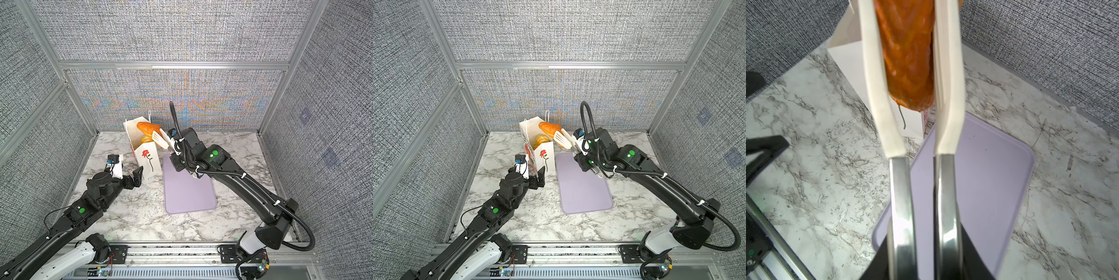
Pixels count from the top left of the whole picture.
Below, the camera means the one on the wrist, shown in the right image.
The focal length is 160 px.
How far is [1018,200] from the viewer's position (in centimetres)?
38.3

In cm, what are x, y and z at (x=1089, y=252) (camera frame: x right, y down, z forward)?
(34.4, 23.1, 36.2)

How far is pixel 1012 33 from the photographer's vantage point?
45.6 cm

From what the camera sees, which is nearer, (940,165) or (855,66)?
(940,165)

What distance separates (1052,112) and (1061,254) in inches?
13.13

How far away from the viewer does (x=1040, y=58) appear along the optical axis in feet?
1.505

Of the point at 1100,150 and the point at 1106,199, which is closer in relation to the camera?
the point at 1106,199

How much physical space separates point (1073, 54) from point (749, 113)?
2.958ft

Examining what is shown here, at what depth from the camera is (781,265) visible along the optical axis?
1.103ft

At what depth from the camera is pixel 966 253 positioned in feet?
0.217

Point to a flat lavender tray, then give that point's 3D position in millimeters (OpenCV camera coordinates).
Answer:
[989,181], at (141, 96, 395)

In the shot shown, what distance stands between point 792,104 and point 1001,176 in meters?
0.610

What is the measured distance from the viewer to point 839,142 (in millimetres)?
417

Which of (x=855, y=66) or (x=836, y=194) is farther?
(x=836, y=194)

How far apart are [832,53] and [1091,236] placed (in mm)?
597

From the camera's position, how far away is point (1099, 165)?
42.1 cm

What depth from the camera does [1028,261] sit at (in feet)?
1.156

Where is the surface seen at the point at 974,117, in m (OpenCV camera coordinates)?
(0.115, -0.060, 0.436)
